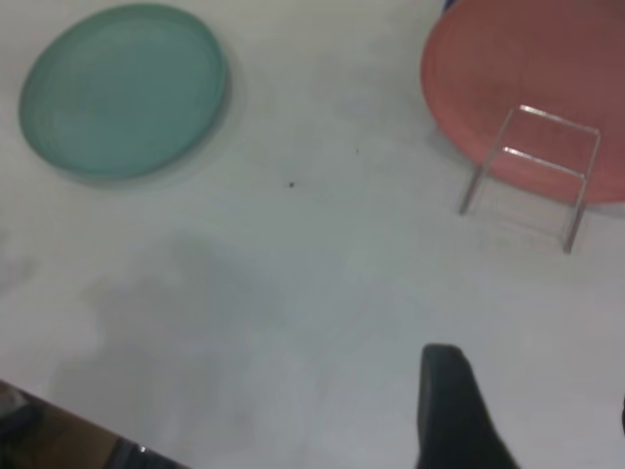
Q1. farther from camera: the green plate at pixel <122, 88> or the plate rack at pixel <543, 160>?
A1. The green plate

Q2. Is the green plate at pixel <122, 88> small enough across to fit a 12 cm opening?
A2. Nope

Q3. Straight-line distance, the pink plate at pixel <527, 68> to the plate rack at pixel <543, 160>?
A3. 7.3 cm

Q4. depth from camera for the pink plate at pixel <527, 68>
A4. 47.0 cm

